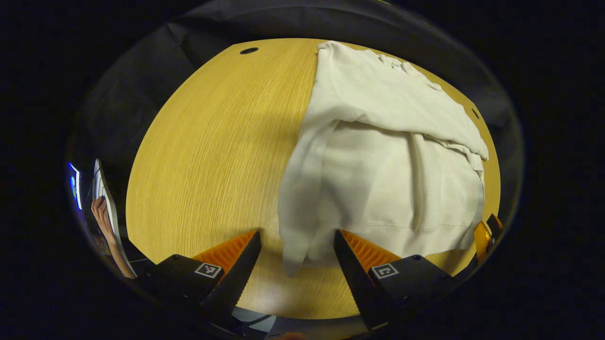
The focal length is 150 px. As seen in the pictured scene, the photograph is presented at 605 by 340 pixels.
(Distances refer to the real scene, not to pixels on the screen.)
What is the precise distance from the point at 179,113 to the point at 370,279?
1.200 ft

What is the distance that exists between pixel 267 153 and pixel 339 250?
0.472 ft

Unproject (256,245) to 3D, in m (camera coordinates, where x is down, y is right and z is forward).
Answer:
(0.083, -0.045, 0.133)

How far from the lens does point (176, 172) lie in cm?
17.2

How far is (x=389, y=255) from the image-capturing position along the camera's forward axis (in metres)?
0.085

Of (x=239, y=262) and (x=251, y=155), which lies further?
(x=251, y=155)

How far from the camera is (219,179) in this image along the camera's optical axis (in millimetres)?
168

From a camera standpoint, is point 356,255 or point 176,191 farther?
point 176,191

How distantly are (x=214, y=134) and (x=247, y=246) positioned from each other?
0.168 metres

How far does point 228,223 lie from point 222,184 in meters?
0.054

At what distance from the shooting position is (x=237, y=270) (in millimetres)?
80

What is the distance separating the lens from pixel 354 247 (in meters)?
0.105

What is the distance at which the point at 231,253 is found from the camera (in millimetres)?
95

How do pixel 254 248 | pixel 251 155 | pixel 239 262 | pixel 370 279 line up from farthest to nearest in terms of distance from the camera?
pixel 251 155 → pixel 254 248 → pixel 239 262 → pixel 370 279

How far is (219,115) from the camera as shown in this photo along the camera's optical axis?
0.188 metres

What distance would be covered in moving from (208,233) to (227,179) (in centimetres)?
8.6

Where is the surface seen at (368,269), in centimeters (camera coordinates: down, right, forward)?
(7.1, 4.4, 7.2)

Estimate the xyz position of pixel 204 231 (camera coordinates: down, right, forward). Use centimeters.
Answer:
(8.5, -12.5, 15.5)

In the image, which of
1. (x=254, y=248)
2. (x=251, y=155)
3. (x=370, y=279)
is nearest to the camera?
(x=370, y=279)

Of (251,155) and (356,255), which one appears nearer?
(356,255)

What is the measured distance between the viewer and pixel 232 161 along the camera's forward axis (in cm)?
17.2

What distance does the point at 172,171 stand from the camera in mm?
172

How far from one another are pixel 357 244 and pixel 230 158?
0.174 m
